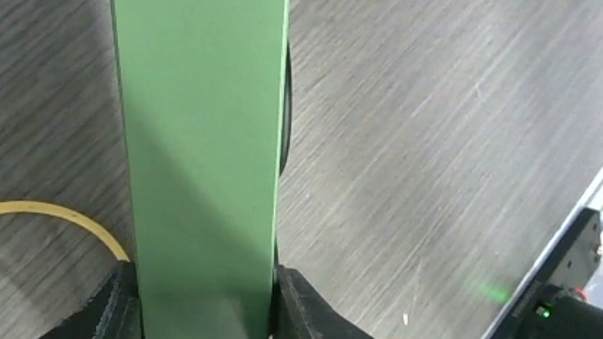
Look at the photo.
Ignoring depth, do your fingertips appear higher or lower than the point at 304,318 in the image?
higher
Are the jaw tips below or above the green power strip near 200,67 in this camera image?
below
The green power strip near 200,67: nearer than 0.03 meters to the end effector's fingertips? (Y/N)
N
